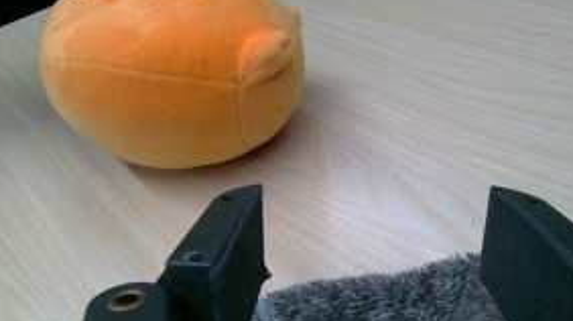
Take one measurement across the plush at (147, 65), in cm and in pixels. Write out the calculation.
Physical span ~ 13.1 cm
Edges: (39, 65), (303, 65)
Span in the image = 303 - 39 = 264 px
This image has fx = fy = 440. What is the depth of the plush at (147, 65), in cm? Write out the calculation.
Depth = focal length * physical span / span in the image = 440 * 13.1 / 264 = 21.8 cm
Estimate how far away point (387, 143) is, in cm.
26.3
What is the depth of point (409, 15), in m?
0.378
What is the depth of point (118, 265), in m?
0.226
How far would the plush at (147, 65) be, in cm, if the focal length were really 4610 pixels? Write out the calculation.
Depth = focal length * physical span / span in the image = 4610 * 13.1 / 264 = 228.8 cm
